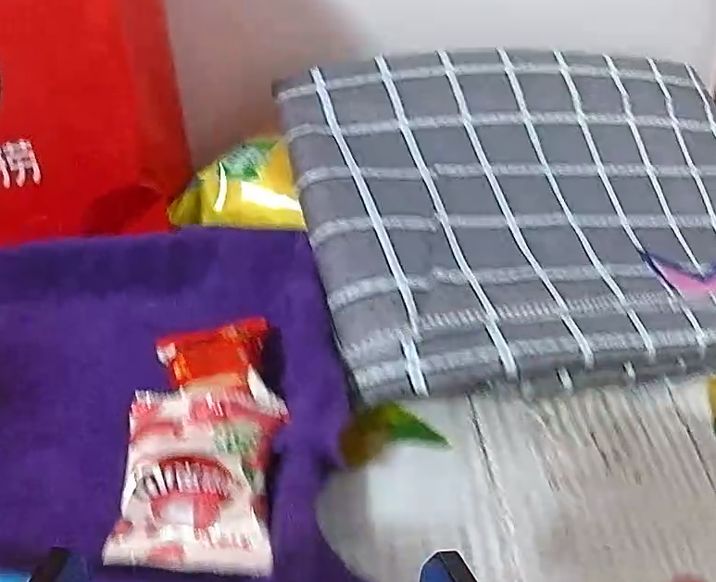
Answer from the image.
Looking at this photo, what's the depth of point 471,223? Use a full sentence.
The camera sees point 471,223 at a depth of 31.2 centimeters.
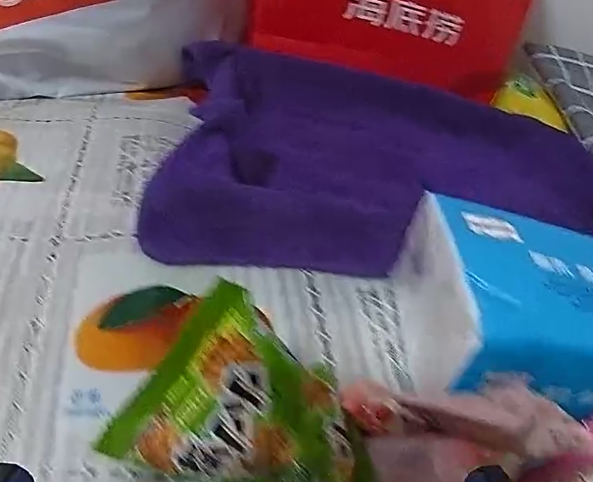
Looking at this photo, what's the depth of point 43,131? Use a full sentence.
The camera sees point 43,131 at a depth of 30.4 centimeters.
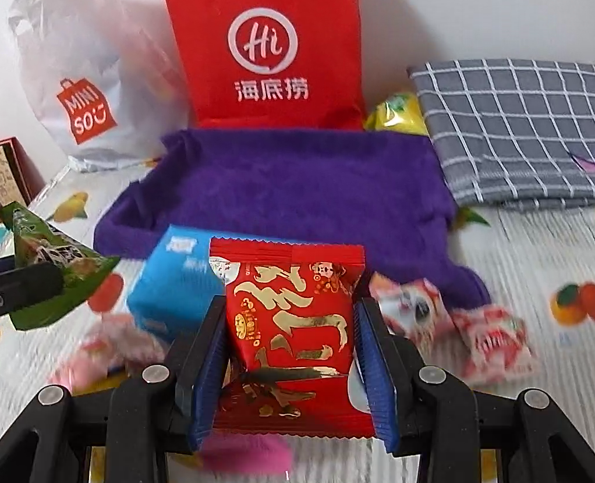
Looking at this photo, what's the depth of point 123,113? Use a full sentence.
The camera sees point 123,113 at a depth of 42.0 centimeters.
